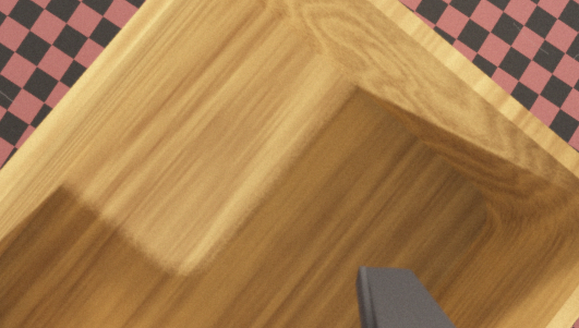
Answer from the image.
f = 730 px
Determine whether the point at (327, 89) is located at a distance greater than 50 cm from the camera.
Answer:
no
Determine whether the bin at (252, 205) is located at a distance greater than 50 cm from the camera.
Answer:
no
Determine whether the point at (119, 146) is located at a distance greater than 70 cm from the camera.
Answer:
no
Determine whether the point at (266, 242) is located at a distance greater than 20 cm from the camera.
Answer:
yes
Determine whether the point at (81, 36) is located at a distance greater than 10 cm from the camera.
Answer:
yes
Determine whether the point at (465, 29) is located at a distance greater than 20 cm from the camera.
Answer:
yes
